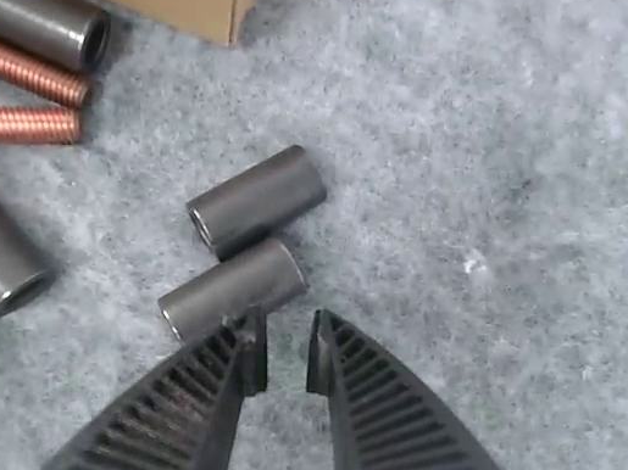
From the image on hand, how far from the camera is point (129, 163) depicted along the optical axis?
0.154 metres

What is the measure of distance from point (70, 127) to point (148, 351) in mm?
64

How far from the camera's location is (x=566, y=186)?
18.0 centimetres

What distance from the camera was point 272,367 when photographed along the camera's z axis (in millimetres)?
152

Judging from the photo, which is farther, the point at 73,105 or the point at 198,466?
the point at 73,105

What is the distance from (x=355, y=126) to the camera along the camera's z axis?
0.170 m

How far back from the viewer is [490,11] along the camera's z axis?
18.6cm

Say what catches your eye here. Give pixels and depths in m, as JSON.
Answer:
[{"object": "dark cylindrical metal sleeve", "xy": [233, 289], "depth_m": 0.139}]

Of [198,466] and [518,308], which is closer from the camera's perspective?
[198,466]

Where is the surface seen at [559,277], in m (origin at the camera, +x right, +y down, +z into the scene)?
(0.075, 0.013, 0.173)

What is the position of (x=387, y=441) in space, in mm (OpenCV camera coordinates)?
(12, 33, 90)

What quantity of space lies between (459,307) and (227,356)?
0.262 feet

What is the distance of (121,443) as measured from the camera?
85mm

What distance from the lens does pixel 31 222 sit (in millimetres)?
146

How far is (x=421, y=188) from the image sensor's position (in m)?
0.171

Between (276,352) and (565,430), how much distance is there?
87mm

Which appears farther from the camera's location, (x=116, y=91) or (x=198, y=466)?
(x=116, y=91)

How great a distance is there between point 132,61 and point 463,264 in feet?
0.378
